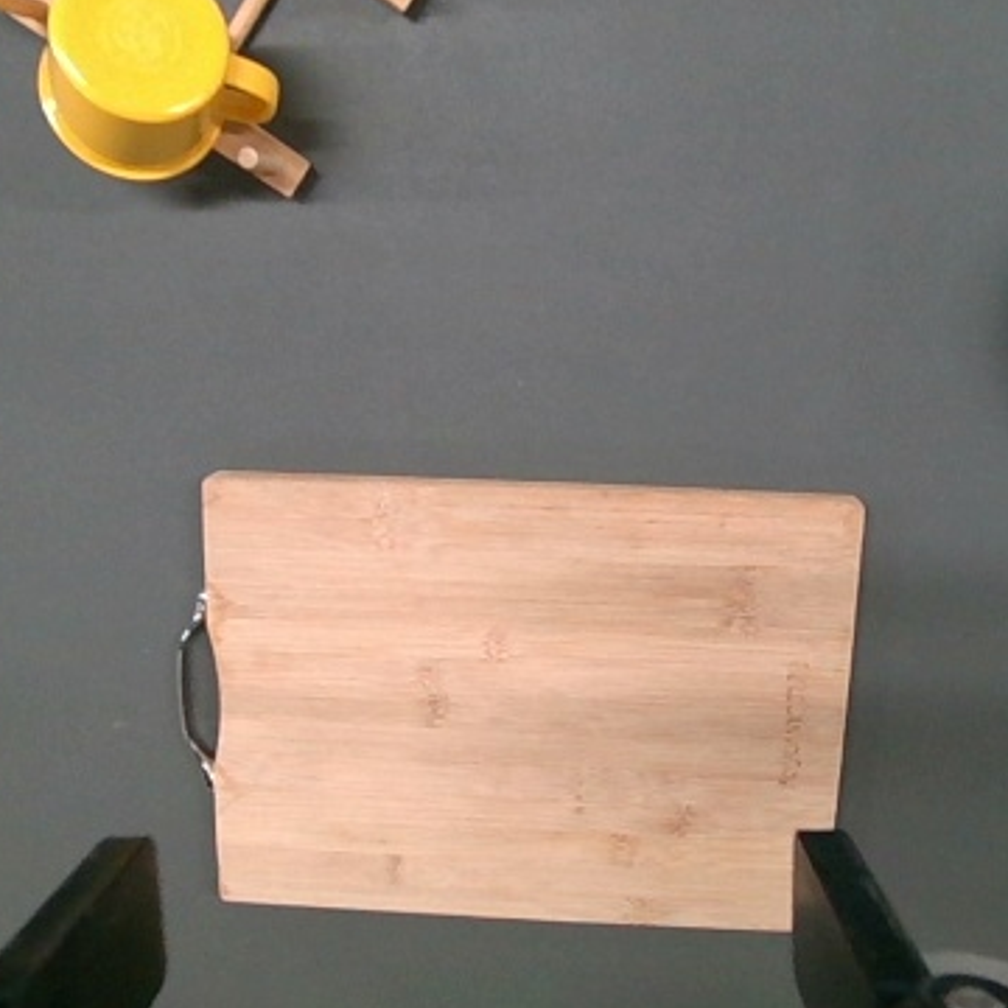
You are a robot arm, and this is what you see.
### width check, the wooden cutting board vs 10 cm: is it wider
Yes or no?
yes

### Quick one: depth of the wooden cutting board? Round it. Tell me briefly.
It's roughly 56 cm from the lens.

